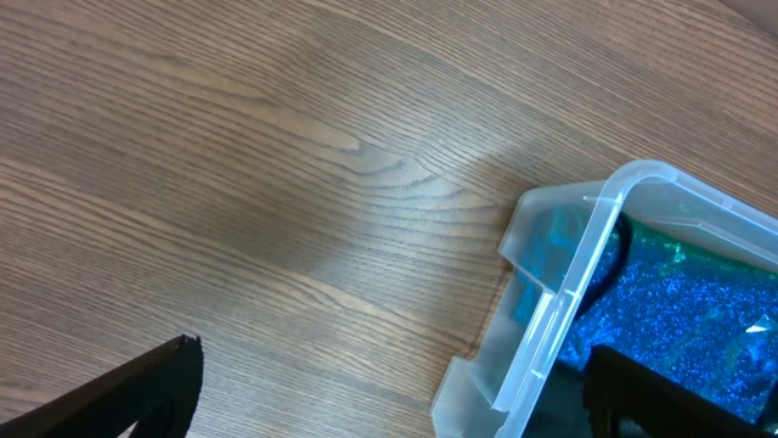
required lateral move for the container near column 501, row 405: right
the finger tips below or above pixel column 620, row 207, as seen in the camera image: below
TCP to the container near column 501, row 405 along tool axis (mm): 92
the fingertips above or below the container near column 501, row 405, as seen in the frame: above
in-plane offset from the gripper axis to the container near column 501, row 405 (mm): 66 to the right, 131 down
